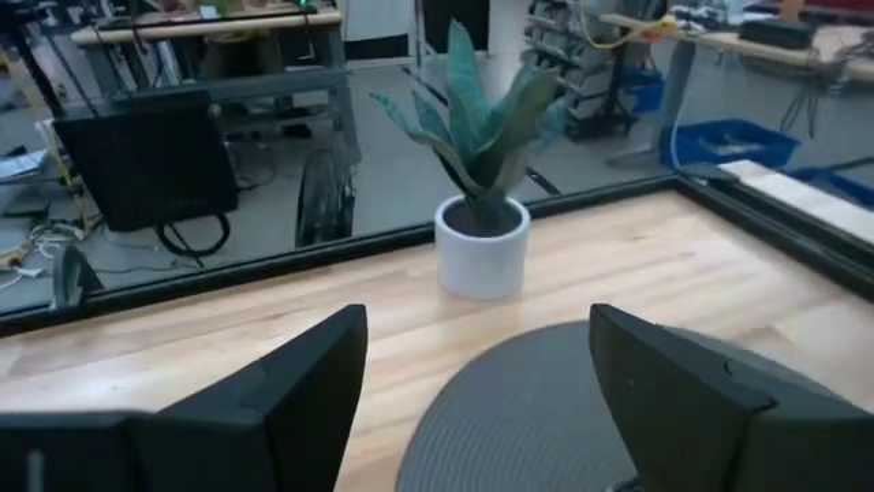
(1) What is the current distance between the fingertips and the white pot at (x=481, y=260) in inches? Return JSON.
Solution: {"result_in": 12.4}
